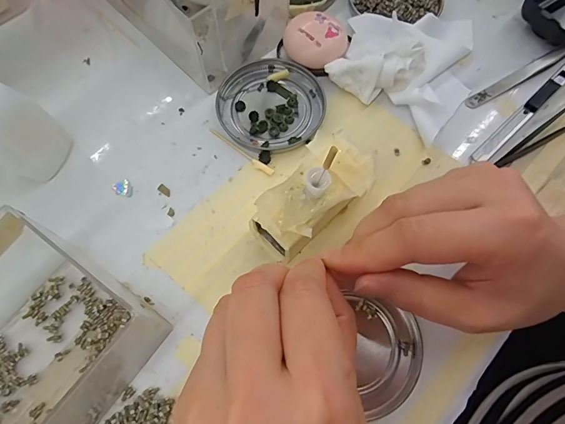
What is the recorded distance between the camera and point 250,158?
26.7 cm

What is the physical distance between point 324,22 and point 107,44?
0.177 m

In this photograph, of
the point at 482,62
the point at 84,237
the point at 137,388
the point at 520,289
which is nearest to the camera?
the point at 520,289

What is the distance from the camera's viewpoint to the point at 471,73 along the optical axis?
299 mm

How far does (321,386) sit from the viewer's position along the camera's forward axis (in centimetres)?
11.1

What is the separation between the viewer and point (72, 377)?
214 millimetres

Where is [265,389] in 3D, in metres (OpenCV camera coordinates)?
(-0.005, 0.053, 0.111)

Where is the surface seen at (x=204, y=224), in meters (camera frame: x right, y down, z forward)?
(-0.052, 0.008, 0.252)

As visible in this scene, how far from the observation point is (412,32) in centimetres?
28.9

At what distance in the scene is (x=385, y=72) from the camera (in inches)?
10.65

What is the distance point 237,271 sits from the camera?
9.52 inches

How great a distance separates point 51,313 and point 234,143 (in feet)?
0.525

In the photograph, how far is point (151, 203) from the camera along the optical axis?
25.6 centimetres

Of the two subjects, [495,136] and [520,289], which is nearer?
[520,289]

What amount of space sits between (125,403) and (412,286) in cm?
17.0

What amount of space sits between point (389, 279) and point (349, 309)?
0.076ft

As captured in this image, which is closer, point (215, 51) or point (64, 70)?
point (215, 51)

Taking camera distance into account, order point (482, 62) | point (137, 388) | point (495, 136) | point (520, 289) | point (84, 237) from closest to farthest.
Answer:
point (520, 289) < point (137, 388) < point (84, 237) < point (495, 136) < point (482, 62)

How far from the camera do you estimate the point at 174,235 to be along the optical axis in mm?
248

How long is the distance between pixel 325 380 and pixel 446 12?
324 mm

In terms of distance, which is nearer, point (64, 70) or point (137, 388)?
point (137, 388)

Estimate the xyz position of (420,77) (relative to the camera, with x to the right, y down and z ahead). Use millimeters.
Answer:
(105, -102, 284)

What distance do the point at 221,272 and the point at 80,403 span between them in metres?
0.105
